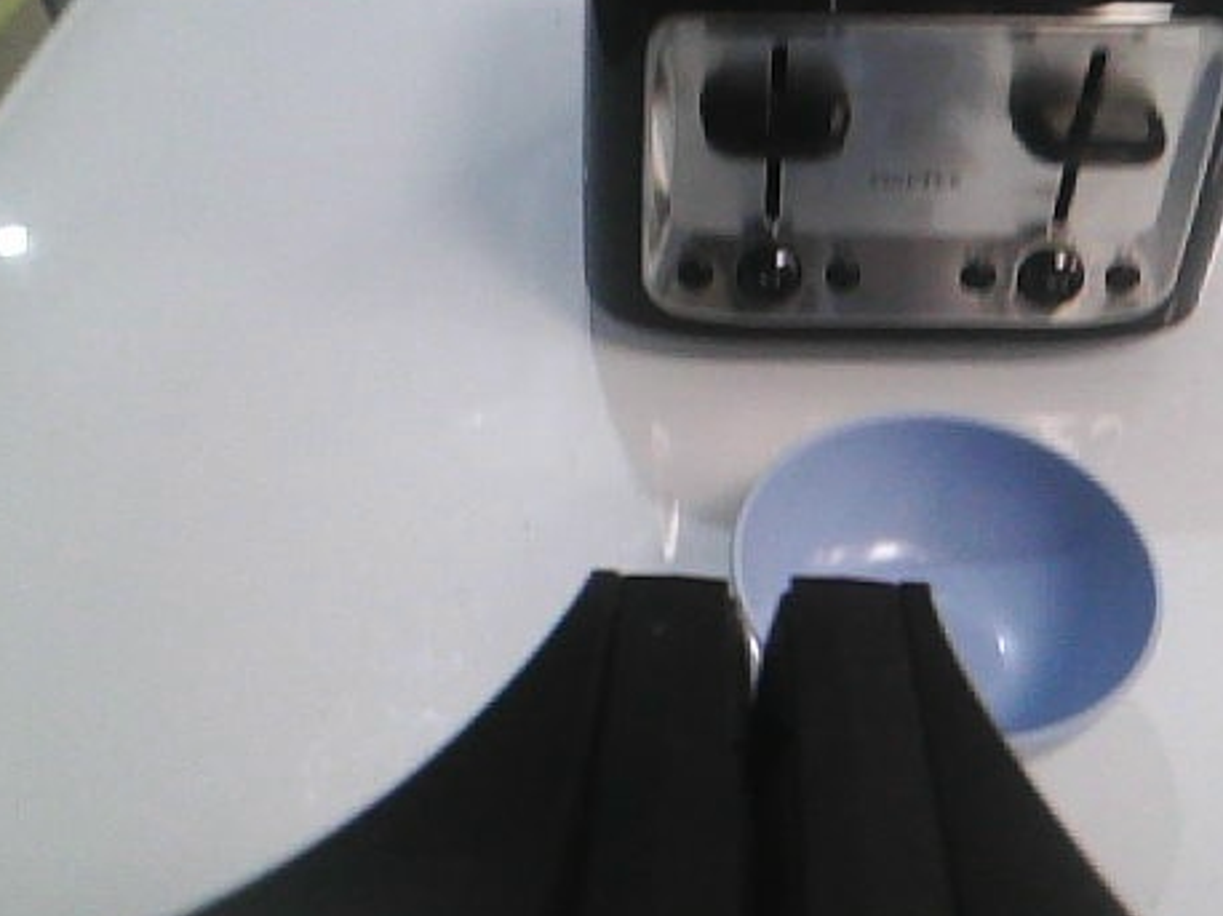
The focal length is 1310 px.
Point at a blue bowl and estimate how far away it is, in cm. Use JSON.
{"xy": [1034, 562], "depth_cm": 46.0}
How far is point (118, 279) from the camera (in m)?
0.582
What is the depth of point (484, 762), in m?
0.086
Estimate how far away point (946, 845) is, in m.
0.082
